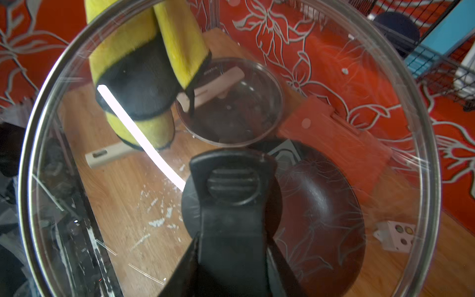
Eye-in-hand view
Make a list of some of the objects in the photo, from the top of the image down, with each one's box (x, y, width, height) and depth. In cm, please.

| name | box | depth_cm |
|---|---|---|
| red cutting board | [278, 96, 114, 107] | 44.1 |
| white power strip | [373, 221, 43, 32] | 37.6 |

